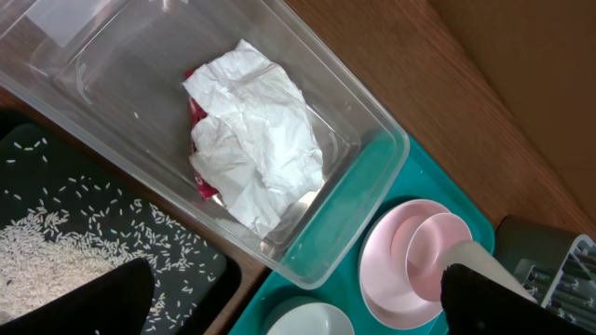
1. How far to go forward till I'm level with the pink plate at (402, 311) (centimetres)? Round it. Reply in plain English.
For the fingertips to be even with the pink plate at (402, 311), the arm must advance 23 cm.
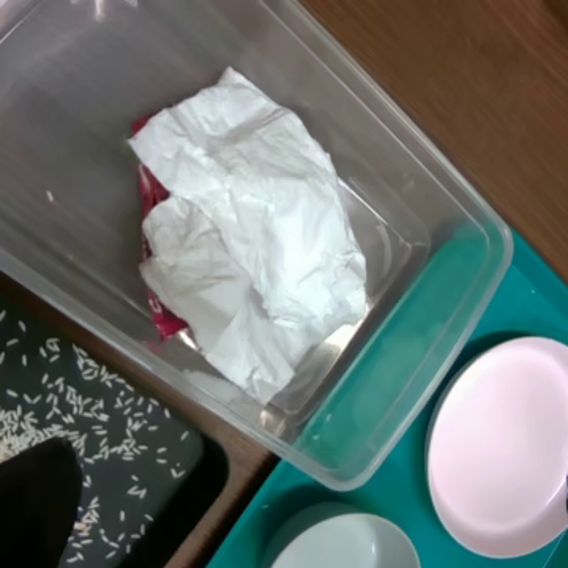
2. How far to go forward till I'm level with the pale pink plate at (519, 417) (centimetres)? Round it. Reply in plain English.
For the fingertips to be even with the pale pink plate at (519, 417), the arm must advance 28 cm.
